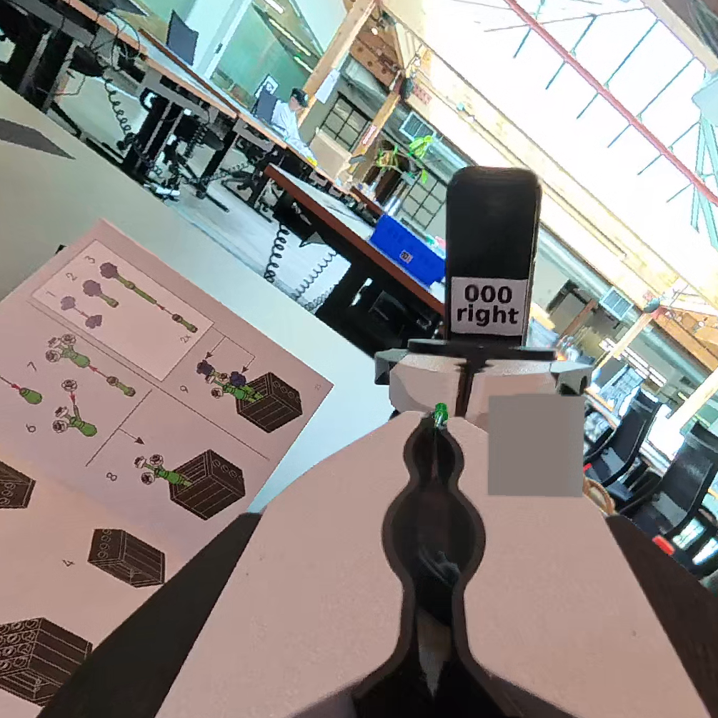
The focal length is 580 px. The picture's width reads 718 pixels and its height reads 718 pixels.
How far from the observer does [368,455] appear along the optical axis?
0.358 feet

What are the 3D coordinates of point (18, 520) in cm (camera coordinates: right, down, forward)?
(-11.0, 5.7, 19.9)

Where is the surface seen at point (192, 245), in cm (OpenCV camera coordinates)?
(-17.5, -10.9, 70.4)

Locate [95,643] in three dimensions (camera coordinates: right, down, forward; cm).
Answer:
(-7.8, 8.8, 17.2)

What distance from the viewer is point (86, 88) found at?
538.9 cm

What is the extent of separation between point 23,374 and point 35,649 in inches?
4.40

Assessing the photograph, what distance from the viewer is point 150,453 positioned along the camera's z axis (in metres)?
0.24

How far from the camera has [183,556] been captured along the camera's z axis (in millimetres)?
226

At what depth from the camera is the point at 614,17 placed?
5.35 meters

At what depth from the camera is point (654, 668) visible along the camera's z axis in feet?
0.19

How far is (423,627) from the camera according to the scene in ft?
0.87

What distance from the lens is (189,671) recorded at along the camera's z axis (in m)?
0.07

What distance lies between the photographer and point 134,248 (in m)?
0.28
